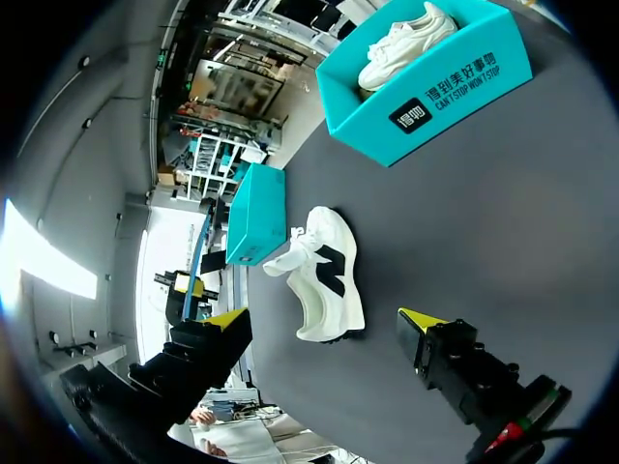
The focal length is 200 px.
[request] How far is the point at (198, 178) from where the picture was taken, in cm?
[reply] 387.6 centimetres.
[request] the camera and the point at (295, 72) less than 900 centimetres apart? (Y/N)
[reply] Y
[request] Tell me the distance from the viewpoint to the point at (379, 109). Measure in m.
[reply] Its depth is about 0.236 metres.
